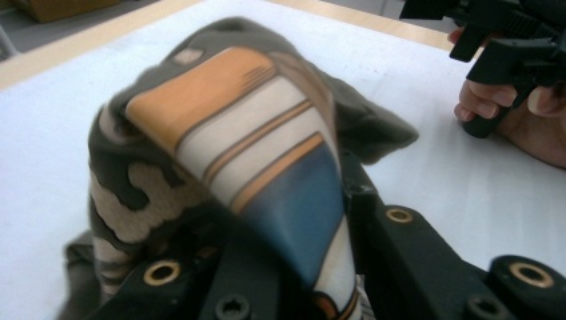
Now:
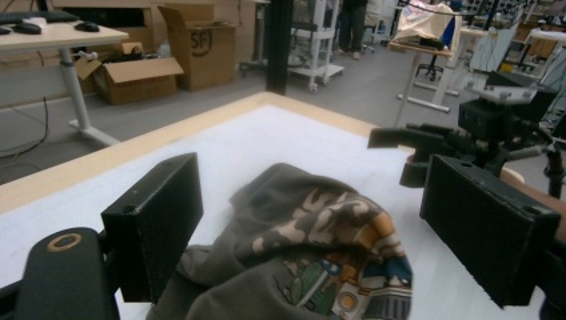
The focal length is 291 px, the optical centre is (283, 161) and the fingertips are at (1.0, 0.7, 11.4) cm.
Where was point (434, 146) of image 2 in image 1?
[500, 17]
